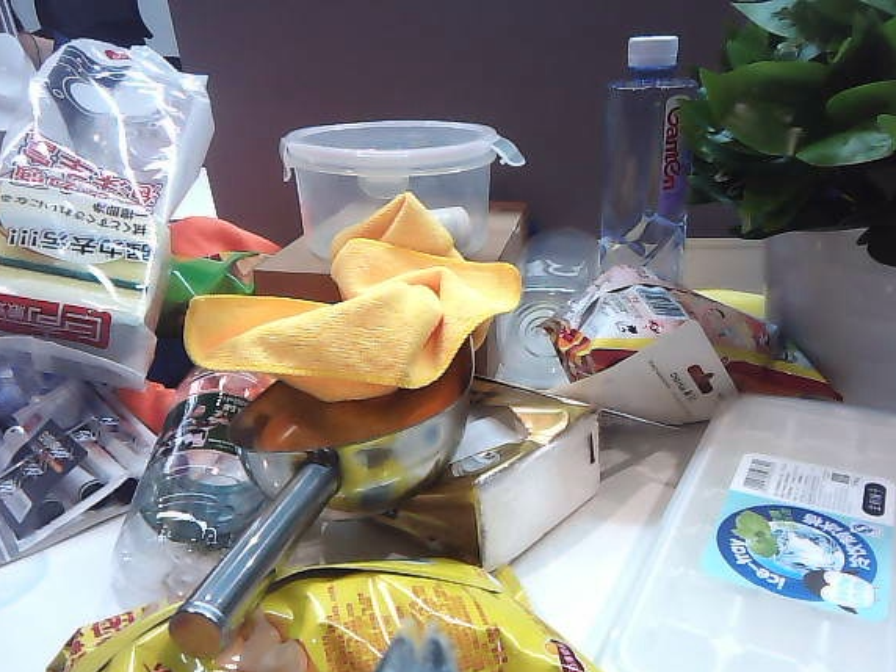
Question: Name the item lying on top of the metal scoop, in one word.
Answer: Cloth

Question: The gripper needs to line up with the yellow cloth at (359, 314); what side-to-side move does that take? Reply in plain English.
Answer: Around 2.4 inches left.

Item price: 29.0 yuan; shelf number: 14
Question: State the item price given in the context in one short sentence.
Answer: The item price is 29.0 yuan.

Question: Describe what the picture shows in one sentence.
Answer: A cluttered white table holds a metal scoop with a yellow cloth on it, surrounded by plastic bottles, packaged goods, clear plastic containers and a leafy green plant.

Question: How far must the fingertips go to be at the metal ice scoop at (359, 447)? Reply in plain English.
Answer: 8.4 inches in a straight line.

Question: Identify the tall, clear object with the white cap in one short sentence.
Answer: It is a plastic water bottle.

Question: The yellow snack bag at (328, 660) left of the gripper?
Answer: Yes.

